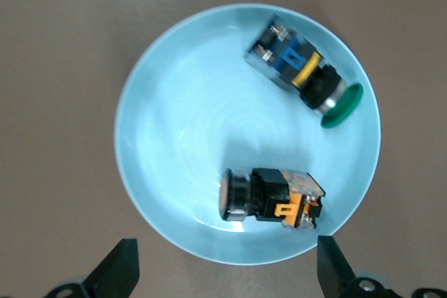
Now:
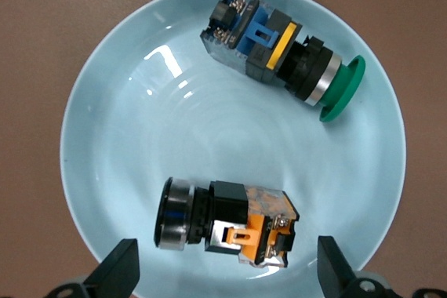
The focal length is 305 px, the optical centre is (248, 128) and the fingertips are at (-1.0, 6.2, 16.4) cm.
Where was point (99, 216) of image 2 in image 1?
[138, 171]
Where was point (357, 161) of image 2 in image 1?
[341, 158]
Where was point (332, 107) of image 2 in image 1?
[333, 119]
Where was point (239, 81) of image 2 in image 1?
[262, 82]
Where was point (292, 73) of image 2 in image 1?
[309, 89]
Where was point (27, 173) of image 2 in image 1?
[77, 130]
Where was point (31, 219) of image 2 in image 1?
[77, 167]
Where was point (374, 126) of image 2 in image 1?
[358, 135]
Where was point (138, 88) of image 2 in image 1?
[180, 75]
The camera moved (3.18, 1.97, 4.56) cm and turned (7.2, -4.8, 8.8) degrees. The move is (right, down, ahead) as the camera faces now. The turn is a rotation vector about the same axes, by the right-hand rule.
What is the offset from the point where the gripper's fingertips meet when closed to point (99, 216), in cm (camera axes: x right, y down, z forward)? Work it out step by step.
In image 1: (138, 171)
Lens distortion: small
Corrected for the turn = (138, 171) rotated by (-7.2, 4.8, -8.8) degrees = (174, 224)
Parallax in x = 174 − 99 = 75 px
Pixels from centre = 174 − 248 = -74 px
Depth = (focal length × move right − pixels from centre × move ahead) ÷ parallax = (305 × 3.18 − (-74) × 4.56) ÷ 75 = (969.9 − (-337.44)) ÷ 75 = 1307.34 ÷ 75 = 17.4 cm
Right of the camera ≈ -8.7 cm
Down from the camera ≈ 5.1 cm
From the fingertips = (right, down, depth) − fingertips = (-8.7, 5.1, 17.4) − (-1.0, 6.2, 16.4) = (-7.7, -1.1, 1.0) cm
Between the fingers? no
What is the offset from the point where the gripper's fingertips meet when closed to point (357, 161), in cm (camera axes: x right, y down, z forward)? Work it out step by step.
In image 1: (341, 158)
Lens distortion: small
Corrected for the turn = (341, 158) rotated by (-7.2, 4.8, -8.8) degrees = (378, 181)
Parallax in x = 378 − 357 = 21 px
Pixels from centre = 378 − 248 = 130 px
Depth = (focal length × move right − pixels from centre × move ahead) ÷ parallax = (305 × 3.18 − 130 × 4.56) ÷ 21 = (969.9 − 592.8) ÷ 21 = 377.1 ÷ 21 = 18.0 cm
Right of the camera = (x − centre x) × depth ÷ focal length = (357 − 248) × 18.0 ÷ 305 = 6.4 cm
Down from the camera = (y − centre y) × depth ÷ focal length = (161 − 128) × 18.0 ÷ 305 = 1.9 cm
From the fingertips = (right, down, depth) − fingertips = (6.4, 1.9, 18.0) − (-1.0, 6.2, 16.4) = (7.4, -4.3, 1.6) cm
Between the fingers? no
